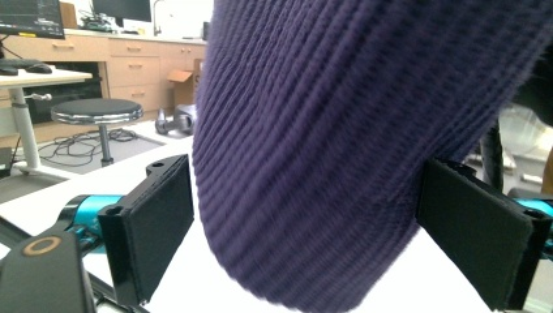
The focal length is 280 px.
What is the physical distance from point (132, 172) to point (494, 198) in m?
0.486

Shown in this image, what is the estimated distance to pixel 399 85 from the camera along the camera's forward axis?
85 mm

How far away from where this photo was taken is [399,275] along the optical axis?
31.8 cm

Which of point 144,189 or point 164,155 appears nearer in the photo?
point 144,189

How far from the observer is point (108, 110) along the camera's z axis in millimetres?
1084

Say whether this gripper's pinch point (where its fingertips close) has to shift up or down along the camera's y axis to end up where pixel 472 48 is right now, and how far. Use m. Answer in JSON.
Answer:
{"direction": "up", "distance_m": 0.039}

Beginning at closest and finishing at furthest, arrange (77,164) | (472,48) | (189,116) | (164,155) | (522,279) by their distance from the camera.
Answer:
(522,279) < (472,48) < (164,155) < (77,164) < (189,116)

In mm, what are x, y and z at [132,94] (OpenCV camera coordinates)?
(-1416, -607, 2765)

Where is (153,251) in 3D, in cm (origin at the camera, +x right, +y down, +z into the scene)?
(-3.3, 2.5, 7.5)

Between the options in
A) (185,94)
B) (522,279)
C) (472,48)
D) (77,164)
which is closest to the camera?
(522,279)

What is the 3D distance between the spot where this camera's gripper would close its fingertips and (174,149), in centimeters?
53.7

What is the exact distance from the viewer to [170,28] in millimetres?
3393

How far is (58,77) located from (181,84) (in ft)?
5.826

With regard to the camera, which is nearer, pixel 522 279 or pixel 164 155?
pixel 522 279

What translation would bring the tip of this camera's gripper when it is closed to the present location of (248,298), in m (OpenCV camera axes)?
(-0.035, 0.118, 0.136)

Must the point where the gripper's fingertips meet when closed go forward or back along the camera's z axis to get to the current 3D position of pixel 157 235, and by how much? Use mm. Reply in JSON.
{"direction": "back", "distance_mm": 36}

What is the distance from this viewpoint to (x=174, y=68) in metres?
3.167

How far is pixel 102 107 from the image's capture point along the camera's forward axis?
1118 mm

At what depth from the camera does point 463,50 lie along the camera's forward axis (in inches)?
3.22

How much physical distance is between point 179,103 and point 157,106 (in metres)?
0.233

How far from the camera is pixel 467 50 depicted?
8.2cm

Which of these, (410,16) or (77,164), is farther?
(77,164)

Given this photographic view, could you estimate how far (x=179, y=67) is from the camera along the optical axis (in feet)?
10.574

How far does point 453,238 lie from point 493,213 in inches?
0.63

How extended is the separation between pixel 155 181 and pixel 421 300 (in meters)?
0.310

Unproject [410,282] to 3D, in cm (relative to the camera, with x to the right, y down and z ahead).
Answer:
(14.8, 13.9, 31.1)
